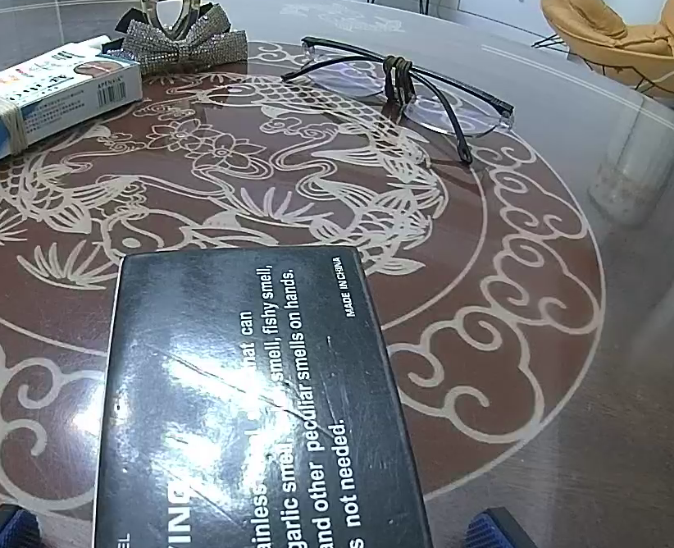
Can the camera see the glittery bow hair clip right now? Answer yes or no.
Yes.
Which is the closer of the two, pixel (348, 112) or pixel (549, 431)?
Pixel (549, 431).
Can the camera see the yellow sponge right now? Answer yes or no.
No.
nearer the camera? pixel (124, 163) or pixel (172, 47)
Pixel (124, 163).
